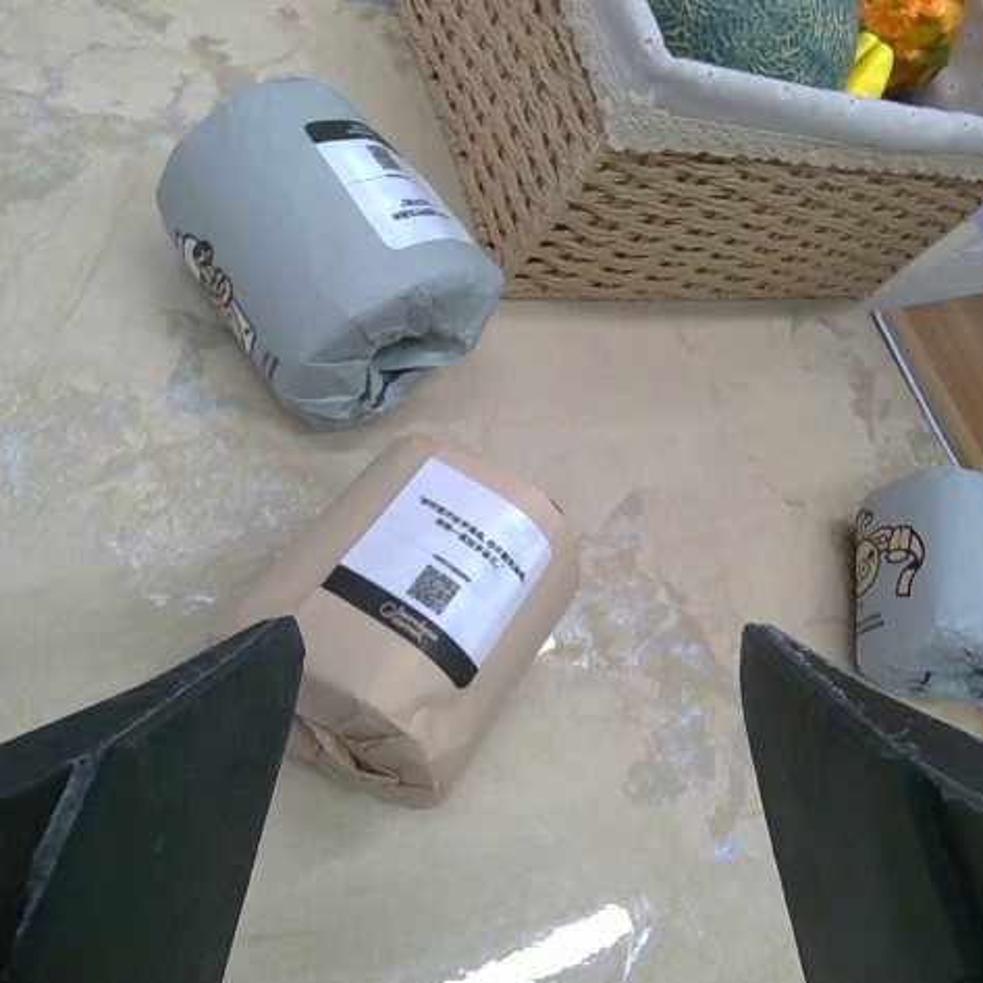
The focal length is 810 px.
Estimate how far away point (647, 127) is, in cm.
36.8
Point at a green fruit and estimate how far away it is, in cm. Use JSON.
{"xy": [786, 40], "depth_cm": 38.5}
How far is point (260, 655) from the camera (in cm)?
12.7
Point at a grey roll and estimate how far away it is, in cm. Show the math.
Location: (348, 279)
Opposite edges: (223, 316), (418, 177)
Apparent size = √((418 - 223)² + (316 - 177)²) = 239 px
Actual size ≈ 10.5 cm
Depth = focal length · actual size / apparent size = 810 · 10.5 / 239 = 35.6 cm
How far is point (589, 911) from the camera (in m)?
0.371
